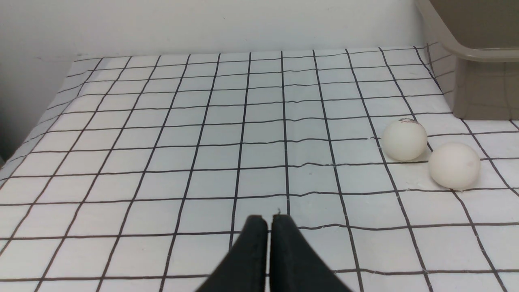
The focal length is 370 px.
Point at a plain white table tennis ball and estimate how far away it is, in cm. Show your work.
Position in the image: (455, 163)
Endpoints: (449, 188), (458, 142)
Apparent size = √((458 − 449)² + (188 − 142)²) = 47 px
True size ≈ 4.0 cm
Depth = focal length × true size / apparent size = 370 × 4.0 / 47 = 31.5 cm
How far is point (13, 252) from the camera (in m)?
0.300
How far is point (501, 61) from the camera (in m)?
0.324
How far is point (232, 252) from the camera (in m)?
0.090
